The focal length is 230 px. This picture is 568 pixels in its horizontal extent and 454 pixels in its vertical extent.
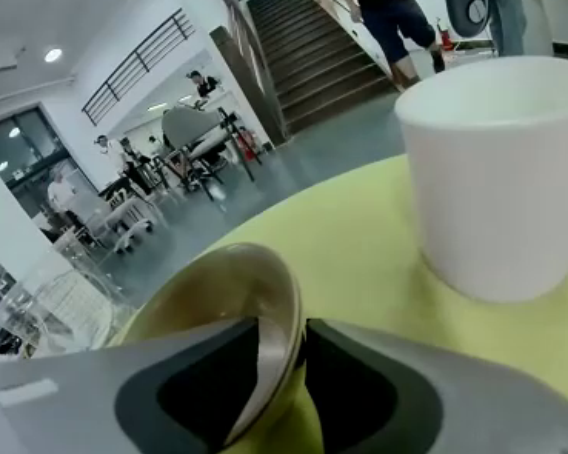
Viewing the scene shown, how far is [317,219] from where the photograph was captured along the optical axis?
21.9 centimetres

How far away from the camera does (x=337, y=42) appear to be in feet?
7.373

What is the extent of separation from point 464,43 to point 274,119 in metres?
2.445

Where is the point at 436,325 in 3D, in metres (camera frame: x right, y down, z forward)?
(0.073, 0.049, 0.098)

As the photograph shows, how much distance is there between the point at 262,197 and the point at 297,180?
0.257 meters

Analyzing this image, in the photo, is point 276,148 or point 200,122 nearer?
point 200,122

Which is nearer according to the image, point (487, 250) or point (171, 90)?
point (487, 250)

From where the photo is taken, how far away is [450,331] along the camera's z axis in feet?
0.302

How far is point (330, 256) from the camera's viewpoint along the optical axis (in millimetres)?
174

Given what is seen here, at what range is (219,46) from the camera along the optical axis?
1.636 metres

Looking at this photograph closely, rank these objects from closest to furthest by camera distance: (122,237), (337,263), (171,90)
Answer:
1. (337,263)
2. (122,237)
3. (171,90)

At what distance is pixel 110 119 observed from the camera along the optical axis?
5493mm

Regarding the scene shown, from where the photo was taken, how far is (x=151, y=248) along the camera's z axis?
1902 mm

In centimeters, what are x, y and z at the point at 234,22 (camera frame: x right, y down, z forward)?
(-66.4, -269.0, 238.6)

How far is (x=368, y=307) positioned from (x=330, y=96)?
243.1 cm

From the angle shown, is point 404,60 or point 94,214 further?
point 94,214

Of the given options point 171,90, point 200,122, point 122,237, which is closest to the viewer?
point 200,122

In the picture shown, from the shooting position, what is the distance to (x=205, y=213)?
1825 millimetres

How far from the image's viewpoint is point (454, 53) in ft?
6.139

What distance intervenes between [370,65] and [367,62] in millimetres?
71

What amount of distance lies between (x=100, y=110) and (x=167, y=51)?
278.6cm

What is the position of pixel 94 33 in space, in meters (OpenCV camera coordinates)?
(-4.962, -4.892, 3.813)

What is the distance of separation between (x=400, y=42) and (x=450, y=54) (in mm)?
1072
